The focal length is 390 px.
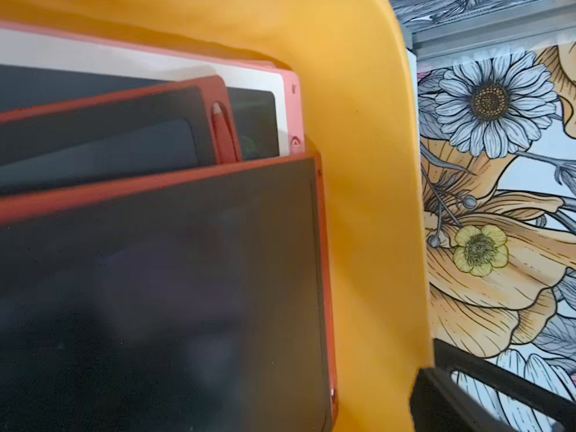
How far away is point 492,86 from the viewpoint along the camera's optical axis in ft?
1.654

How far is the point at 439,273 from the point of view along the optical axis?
55.7 centimetres

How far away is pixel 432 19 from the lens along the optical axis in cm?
47.5

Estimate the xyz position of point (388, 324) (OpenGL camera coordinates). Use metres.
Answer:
(0.049, -0.050, -0.215)

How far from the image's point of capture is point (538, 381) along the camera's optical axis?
0.511m

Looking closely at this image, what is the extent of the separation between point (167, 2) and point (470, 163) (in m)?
0.483

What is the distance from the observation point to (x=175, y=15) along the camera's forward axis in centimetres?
13.0

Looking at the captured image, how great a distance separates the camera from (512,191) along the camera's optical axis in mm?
506

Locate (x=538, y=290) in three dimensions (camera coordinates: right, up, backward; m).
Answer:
(0.278, -0.075, -0.502)

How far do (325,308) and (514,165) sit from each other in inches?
15.07

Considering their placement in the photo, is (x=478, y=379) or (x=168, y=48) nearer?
(x=168, y=48)

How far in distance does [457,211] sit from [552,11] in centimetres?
22.8

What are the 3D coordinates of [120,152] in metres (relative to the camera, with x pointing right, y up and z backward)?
(-0.054, 0.019, -0.117)

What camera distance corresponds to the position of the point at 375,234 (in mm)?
212

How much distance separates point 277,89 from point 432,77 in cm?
41.4

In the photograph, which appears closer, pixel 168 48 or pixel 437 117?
pixel 168 48

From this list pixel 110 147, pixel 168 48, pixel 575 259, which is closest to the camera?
pixel 110 147

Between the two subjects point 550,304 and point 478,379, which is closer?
point 478,379

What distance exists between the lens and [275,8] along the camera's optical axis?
0.146 meters

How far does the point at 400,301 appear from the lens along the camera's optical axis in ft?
0.690

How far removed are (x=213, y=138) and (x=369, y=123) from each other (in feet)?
0.284

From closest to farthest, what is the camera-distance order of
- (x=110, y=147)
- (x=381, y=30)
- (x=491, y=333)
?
(x=110, y=147) < (x=381, y=30) < (x=491, y=333)

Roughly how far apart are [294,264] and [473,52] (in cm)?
42.9
